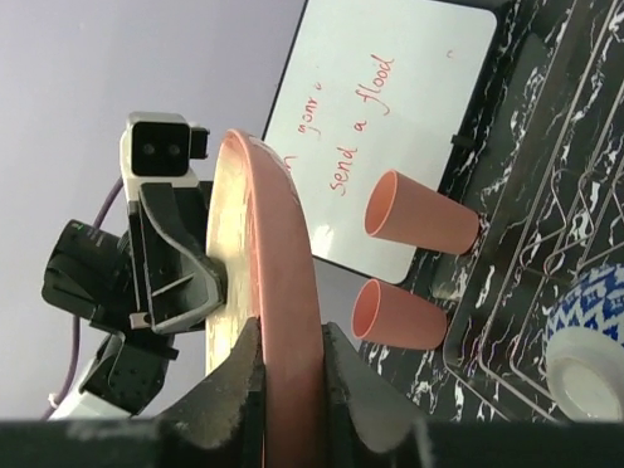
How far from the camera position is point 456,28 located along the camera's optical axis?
72.1 cm

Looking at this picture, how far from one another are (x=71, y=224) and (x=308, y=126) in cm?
46.6

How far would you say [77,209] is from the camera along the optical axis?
2.525 feet

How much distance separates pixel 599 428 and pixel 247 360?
0.080 meters

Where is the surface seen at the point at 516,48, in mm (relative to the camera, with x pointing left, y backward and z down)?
(-277, -683, -251)

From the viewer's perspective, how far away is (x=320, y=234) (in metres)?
0.772

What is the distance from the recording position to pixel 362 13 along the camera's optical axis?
76.0cm

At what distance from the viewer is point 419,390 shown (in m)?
0.636

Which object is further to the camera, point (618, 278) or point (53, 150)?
point (53, 150)

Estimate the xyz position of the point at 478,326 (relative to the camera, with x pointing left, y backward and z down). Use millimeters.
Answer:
(-191, -562, 107)

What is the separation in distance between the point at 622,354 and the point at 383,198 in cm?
40.0

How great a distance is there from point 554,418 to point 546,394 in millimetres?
24

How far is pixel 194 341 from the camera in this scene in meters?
0.832

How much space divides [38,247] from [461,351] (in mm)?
648

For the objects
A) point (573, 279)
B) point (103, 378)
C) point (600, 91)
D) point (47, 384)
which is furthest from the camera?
point (47, 384)

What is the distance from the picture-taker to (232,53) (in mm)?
779

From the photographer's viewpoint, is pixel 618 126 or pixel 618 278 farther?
pixel 618 126

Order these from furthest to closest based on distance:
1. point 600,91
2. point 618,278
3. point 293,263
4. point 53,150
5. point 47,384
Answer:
point 47,384 > point 53,150 > point 600,91 > point 618,278 > point 293,263

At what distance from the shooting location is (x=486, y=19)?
70.9 centimetres

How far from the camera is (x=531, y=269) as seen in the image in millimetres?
508

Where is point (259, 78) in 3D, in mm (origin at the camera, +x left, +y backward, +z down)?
(83, -793, -245)

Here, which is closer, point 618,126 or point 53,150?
point 618,126

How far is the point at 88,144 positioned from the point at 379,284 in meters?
0.495
